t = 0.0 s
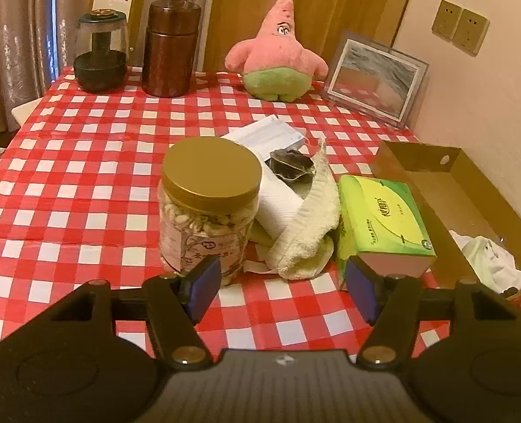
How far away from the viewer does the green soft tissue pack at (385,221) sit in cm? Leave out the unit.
35
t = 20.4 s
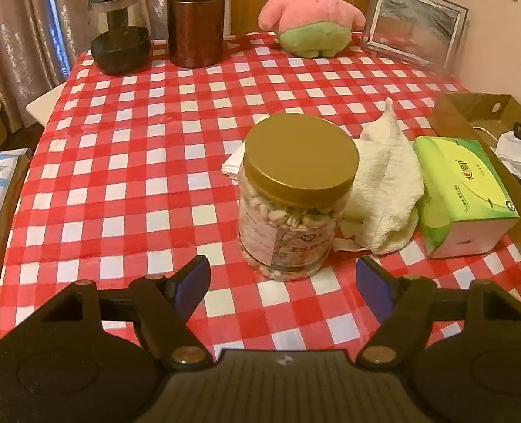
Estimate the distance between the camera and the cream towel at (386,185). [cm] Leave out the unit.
33
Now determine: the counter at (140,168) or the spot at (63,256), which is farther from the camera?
counter at (140,168)
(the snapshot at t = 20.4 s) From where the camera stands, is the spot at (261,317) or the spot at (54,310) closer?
spot at (54,310)
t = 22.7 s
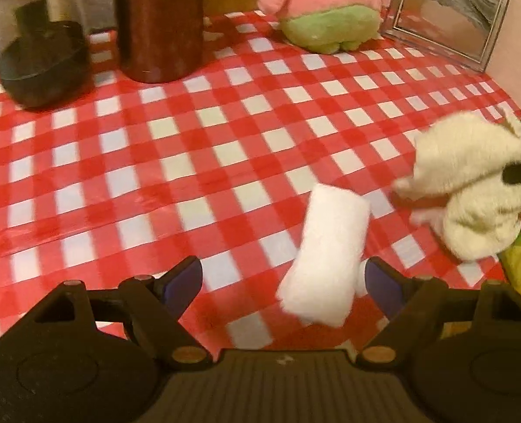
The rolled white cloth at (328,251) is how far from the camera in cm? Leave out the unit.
26
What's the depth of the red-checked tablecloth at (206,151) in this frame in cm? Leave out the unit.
31
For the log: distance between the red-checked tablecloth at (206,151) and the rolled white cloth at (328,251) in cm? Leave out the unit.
15
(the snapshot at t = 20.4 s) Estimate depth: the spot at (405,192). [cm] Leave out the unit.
32
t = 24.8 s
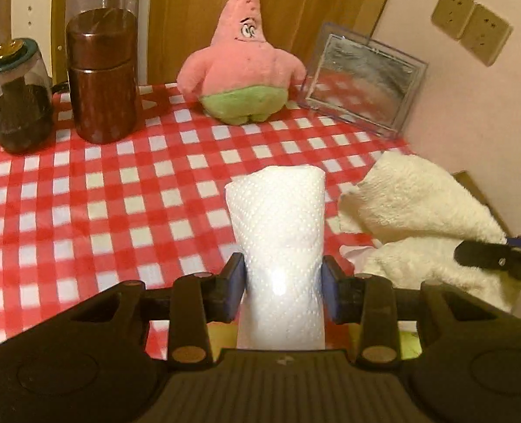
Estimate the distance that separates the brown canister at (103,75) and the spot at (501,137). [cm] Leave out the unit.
64
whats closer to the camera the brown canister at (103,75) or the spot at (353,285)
spot at (353,285)
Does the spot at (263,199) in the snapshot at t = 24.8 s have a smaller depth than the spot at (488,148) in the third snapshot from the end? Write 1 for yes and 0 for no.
1
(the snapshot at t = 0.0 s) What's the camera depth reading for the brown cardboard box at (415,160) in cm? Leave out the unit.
57
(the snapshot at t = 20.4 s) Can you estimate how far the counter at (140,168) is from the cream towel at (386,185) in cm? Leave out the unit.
31
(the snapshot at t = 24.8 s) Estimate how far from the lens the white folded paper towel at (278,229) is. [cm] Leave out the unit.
15
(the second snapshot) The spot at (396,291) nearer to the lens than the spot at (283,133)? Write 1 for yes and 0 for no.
1
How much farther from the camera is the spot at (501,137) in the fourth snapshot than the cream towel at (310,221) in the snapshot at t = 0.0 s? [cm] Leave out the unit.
6
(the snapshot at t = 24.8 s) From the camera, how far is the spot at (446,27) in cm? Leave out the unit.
47
